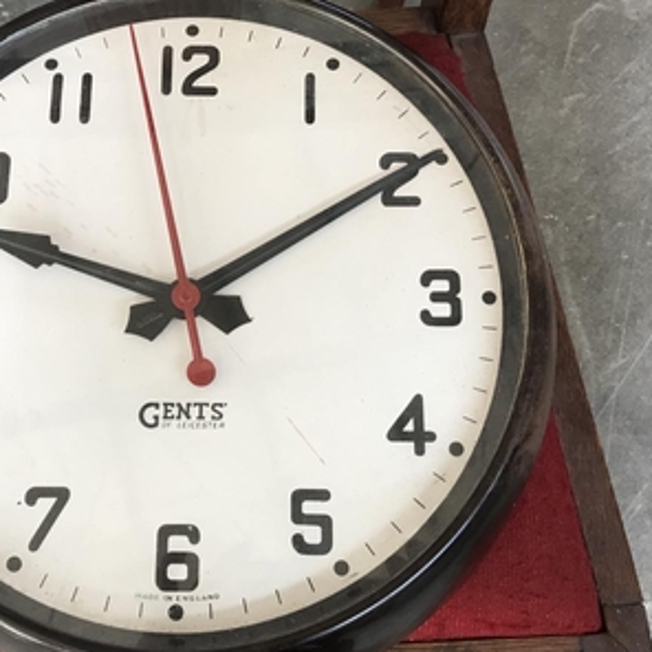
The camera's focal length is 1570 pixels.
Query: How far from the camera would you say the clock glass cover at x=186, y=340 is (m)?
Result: 0.76 metres
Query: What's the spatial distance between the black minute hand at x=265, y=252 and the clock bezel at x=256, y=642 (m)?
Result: 0.19 metres
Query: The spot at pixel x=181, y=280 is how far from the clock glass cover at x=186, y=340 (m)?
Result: 0.03 metres
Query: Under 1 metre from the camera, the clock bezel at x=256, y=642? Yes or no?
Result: yes
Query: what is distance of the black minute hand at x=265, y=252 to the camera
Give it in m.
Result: 0.77 metres
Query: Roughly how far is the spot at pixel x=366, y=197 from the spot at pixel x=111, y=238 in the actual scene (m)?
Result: 0.13 metres
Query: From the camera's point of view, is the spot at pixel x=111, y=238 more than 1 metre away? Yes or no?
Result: no
